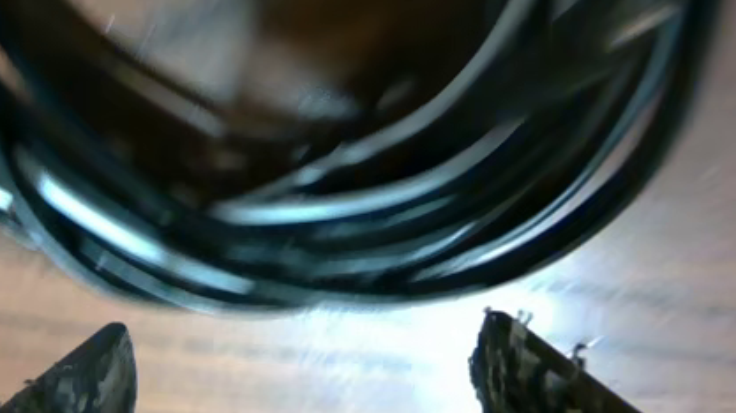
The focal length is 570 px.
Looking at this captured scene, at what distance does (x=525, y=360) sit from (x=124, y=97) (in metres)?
0.090

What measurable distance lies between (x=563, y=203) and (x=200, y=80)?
7.3 centimetres

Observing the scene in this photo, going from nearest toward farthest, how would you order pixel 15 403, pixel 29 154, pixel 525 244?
pixel 15 403, pixel 29 154, pixel 525 244

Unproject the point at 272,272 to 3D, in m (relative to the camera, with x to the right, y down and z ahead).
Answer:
(-0.018, 0.013, 0.109)

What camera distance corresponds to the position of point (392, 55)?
105 millimetres

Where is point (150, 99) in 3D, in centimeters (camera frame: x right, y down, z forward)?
(-4.5, -2.2, 11.4)

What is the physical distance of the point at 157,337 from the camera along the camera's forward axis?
5.71 inches

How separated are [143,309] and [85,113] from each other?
0.053m

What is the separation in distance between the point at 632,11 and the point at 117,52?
0.091m

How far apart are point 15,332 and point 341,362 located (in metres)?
0.092

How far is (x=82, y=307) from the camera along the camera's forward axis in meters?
0.143

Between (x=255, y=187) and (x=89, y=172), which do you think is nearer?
(x=89, y=172)

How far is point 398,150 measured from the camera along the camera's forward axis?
10.8cm

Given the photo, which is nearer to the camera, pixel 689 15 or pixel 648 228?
pixel 689 15

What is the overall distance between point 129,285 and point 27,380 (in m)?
0.078

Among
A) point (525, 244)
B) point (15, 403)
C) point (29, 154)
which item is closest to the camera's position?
point (15, 403)

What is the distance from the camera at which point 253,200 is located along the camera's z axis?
0.373ft

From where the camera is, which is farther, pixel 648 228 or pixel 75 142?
pixel 648 228

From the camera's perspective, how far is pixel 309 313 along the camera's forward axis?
136mm

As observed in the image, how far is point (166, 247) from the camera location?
10.2cm

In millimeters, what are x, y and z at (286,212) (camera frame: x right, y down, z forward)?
(-16, 1, 108)

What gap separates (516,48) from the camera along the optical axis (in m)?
0.094

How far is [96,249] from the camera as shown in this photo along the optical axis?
103mm
